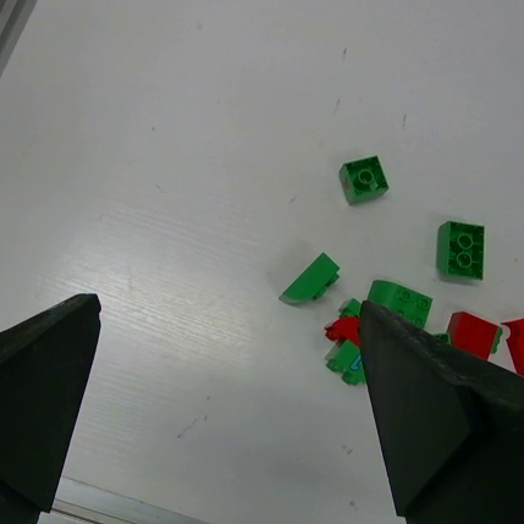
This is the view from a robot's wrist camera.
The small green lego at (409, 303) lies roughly 27.9 cm from the fingertips.
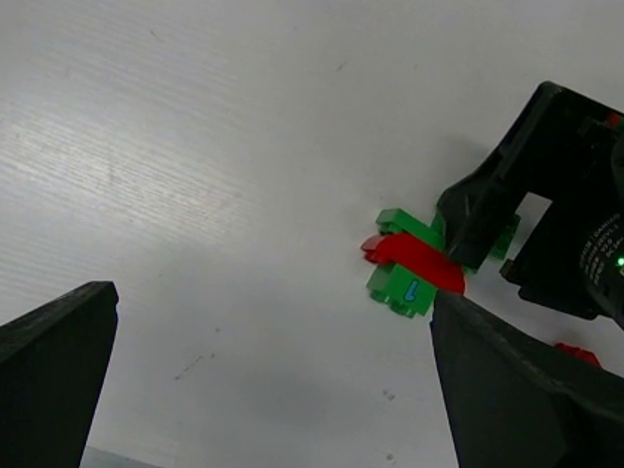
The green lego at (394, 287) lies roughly 20.7 cm from the fingertips.
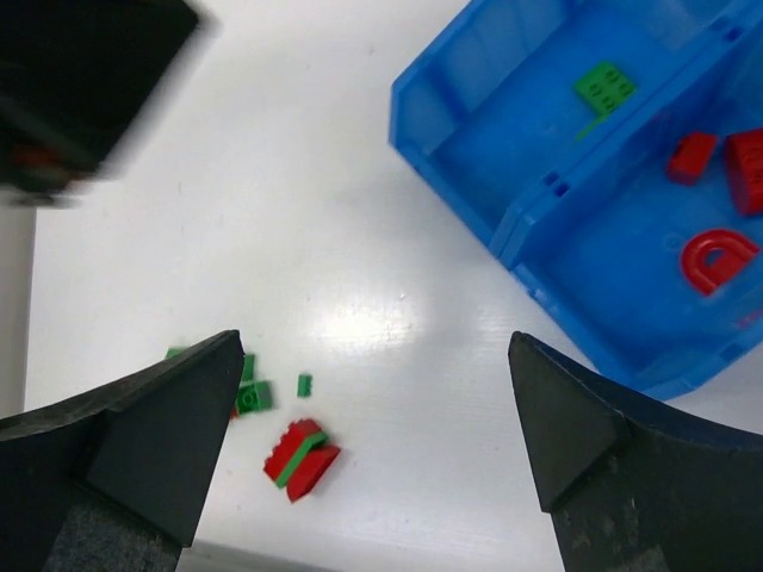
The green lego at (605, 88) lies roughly 36.1 cm from the fingertips.
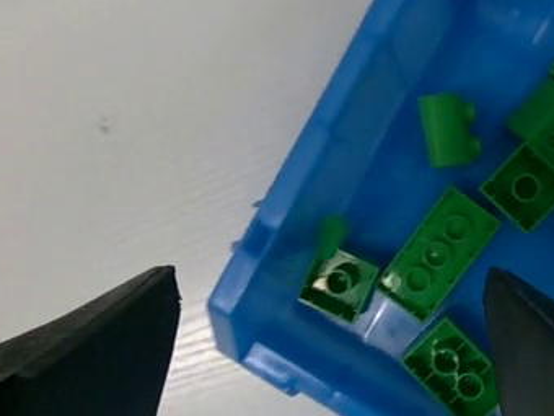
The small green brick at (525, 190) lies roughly 18.0 cm from the fingertips.
